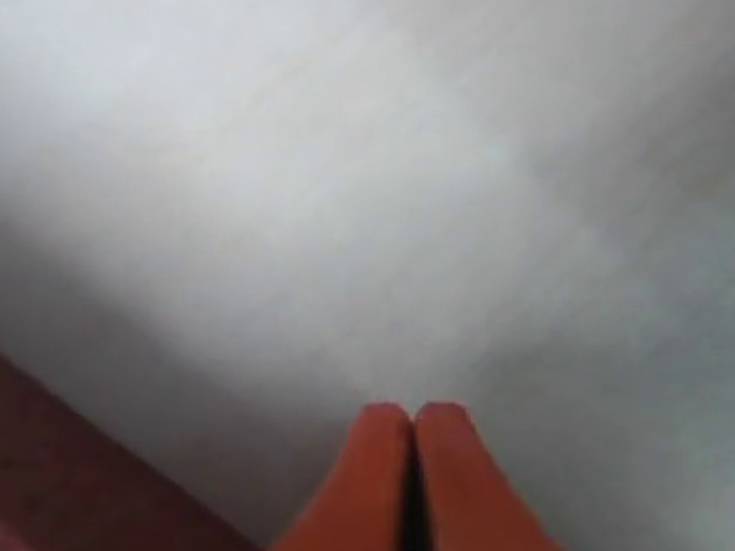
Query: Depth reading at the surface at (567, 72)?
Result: About 15.4 cm.
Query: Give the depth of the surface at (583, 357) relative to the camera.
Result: About 15.0 cm.
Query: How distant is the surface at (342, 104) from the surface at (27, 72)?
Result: About 5.7 cm.
